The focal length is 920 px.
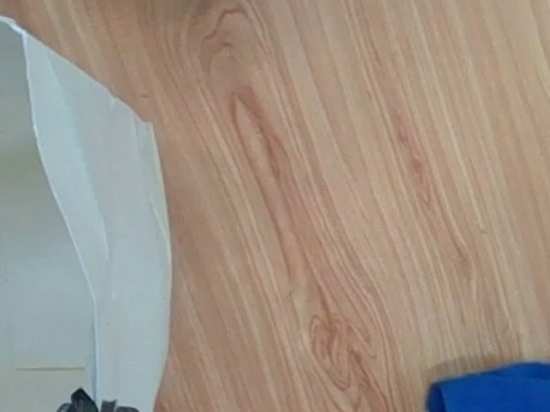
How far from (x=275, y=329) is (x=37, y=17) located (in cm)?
20.5

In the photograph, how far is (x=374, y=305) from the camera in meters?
0.526

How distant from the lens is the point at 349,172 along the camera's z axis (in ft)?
1.694

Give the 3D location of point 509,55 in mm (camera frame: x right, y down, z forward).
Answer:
(125, -81, 552)

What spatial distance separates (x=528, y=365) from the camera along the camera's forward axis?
1.826 ft

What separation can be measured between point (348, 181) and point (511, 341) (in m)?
0.142

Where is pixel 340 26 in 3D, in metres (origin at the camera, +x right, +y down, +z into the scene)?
(0.031, -0.093, 0.511)

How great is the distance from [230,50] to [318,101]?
0.182ft

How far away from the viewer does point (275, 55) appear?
1.631 ft

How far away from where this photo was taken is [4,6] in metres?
0.441

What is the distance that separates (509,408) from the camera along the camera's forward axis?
0.523 meters

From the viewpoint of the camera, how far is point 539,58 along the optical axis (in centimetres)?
56.0

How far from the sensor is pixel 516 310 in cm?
56.2

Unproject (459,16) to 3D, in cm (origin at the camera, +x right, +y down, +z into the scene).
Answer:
(9.6, -10.1, 53.9)

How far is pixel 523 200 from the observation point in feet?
1.839
